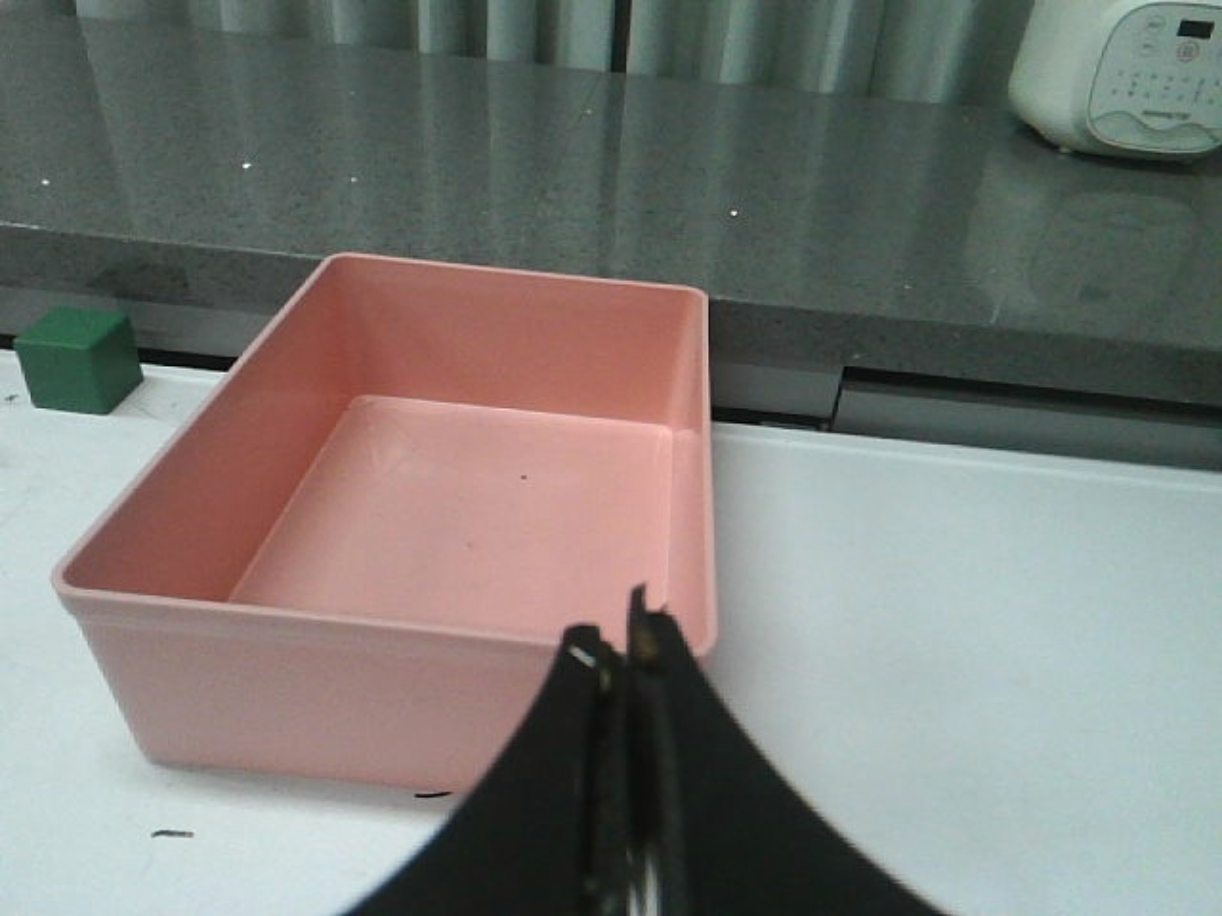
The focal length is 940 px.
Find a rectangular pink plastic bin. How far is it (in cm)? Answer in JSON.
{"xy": [440, 472], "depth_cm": 57.1}
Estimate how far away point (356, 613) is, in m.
0.47
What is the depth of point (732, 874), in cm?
6.5
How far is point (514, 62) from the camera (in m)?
1.12
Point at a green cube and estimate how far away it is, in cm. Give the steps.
Position in the image: (79, 357)
Endpoints: (78, 308), (78, 411)
Apparent size = 411 - 308 = 103 px
Actual size ~ 6.7 cm
Depth = focal length * actual size / apparent size = 940 * 6.7 / 103 = 61.1 cm
